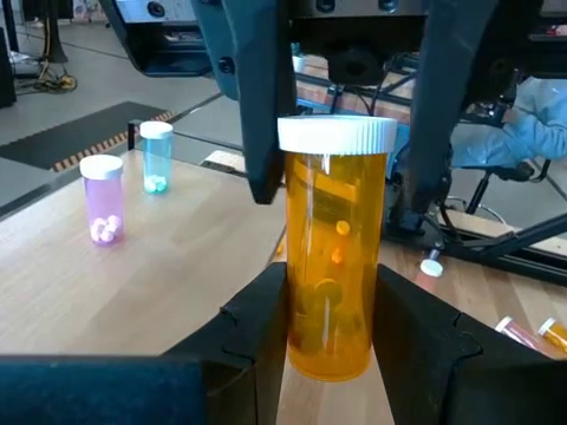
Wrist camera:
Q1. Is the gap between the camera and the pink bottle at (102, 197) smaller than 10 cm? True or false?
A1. false

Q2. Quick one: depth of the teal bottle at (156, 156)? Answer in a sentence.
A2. The depth of the teal bottle at (156, 156) is 34.3 cm.

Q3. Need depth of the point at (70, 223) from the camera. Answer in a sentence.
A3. In camera coordinates, the point at (70, 223) has a depth of 29.8 cm.

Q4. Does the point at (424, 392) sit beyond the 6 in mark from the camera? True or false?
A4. false

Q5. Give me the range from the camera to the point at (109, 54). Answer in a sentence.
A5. The range from the camera to the point at (109, 54) is 463.4 cm.

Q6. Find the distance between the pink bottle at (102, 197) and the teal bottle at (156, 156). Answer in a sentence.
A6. The straight-line distance between the pink bottle at (102, 197) and the teal bottle at (156, 156) is 8.6 cm.

